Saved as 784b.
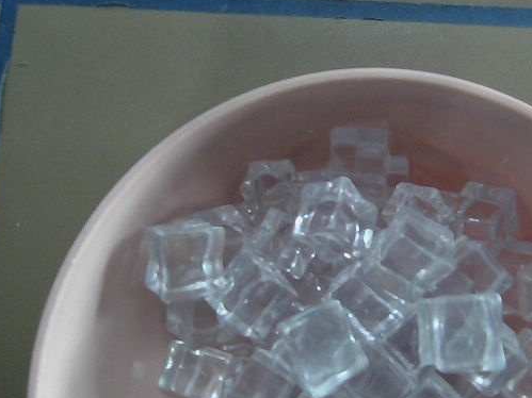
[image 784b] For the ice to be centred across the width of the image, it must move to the left.
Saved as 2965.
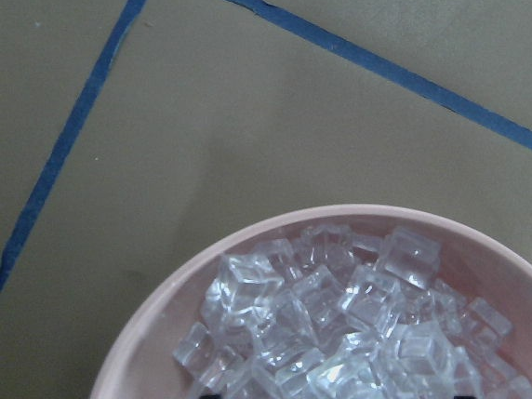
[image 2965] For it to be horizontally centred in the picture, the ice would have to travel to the left.
